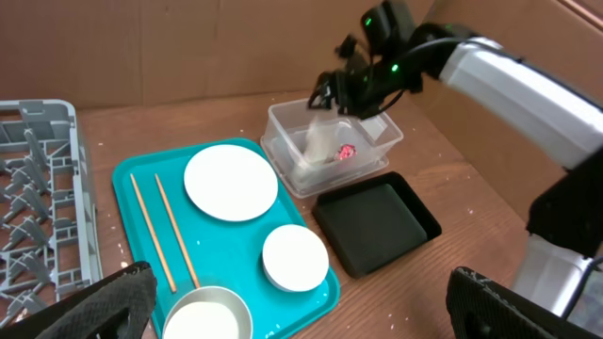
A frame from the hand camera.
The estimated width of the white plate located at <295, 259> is 118 millimeters.
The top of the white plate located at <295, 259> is 45 millimeters above the work surface.
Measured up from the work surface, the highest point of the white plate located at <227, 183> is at 23 millimeters.
